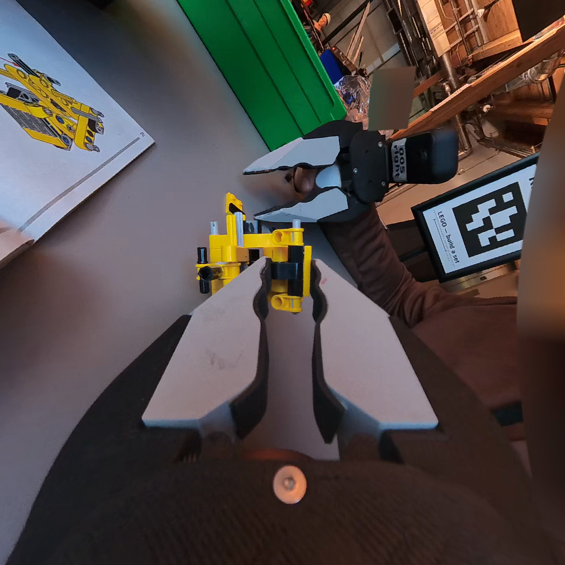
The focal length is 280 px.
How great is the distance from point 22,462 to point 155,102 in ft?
0.762

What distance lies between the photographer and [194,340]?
86 mm

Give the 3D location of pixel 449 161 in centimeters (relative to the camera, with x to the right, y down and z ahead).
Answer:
(14.0, -10.1, 23.4)

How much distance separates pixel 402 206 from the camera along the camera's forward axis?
4.625m

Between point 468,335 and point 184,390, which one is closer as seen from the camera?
point 184,390

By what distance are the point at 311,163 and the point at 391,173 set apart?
0.100m

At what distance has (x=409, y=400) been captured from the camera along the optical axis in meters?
0.067

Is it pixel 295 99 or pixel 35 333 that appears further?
pixel 295 99

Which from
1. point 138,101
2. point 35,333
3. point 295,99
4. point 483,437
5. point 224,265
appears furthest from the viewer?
point 295,99

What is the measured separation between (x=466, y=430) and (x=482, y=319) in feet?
1.256

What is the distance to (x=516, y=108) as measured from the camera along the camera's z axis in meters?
4.539

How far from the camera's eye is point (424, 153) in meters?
0.245

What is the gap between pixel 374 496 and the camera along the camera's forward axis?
0.047 meters

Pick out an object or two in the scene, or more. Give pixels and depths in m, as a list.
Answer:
- framed marker sign (483, 221): 0.732 m
- grey table (100, 278): 0.128 m
- green bin (258, 49): 0.337 m
- yellow lego assembly (243, 246): 0.146 m

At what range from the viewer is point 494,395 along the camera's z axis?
295 mm

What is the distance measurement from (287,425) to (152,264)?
0.431 ft

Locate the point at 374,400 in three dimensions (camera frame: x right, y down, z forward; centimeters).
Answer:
(2.2, 2.9, 6.7)

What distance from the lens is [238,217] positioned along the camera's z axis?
0.152 m
